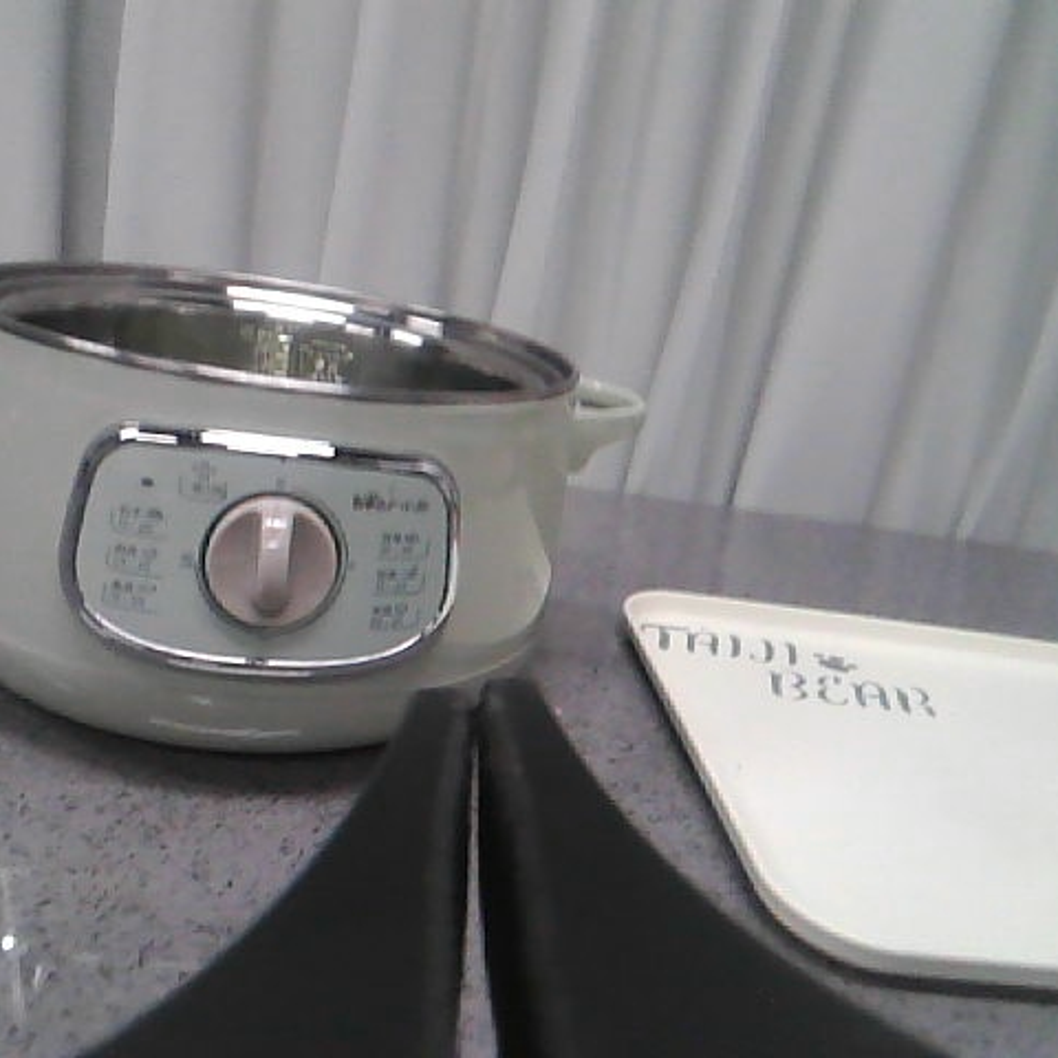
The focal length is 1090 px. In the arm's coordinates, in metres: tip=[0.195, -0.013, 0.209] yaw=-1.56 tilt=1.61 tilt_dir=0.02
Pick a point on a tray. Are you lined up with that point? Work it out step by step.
Tray: at (959, 805)
Going straight down, the gripper lands: below the picture
Gap right in the picture: about 0.218 m
Gap up in the picture: about 0.246 m
Picture right, in the arm's axes = (cos(yaw), sin(yaw)) = (cos(-1.56), sin(-1.56)) = (0.011, -1.000)
Picture up, in the arm's axes = (-sin(yaw), cos(yaw)) = (1.000, 0.011)
Move = gap right * picture right + gap up * picture up = 0.218 * (0.011, -1.000) + 0.246 * (1.000, 0.011) = (0.248, -0.215) m
New position = tip + move = (0.195, -0.013) + (0.248, -0.215) = (0.443, -0.228) m
Length of the move = sqrt(0.248^2 + (-0.215)^2) = 0.328 m
Lined up (within 0.02 m)? 0.328 >= 0.02, so no
